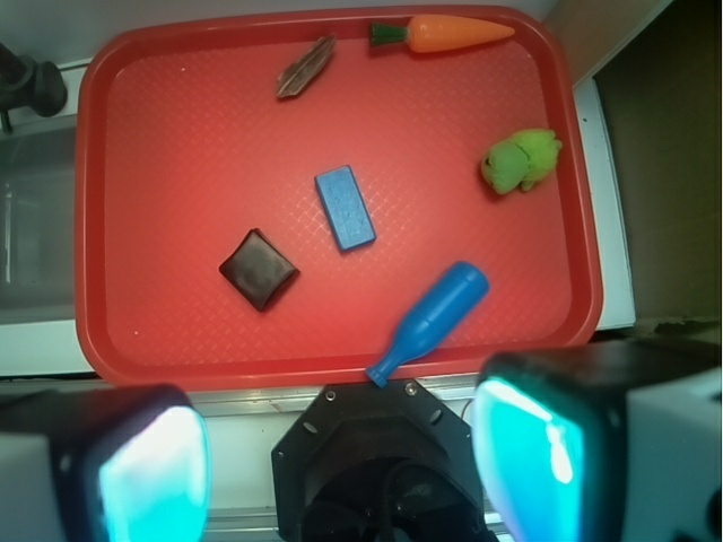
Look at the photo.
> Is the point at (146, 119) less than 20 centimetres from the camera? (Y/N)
N
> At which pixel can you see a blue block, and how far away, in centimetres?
(345, 207), 32 centimetres
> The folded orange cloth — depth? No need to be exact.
not in this picture
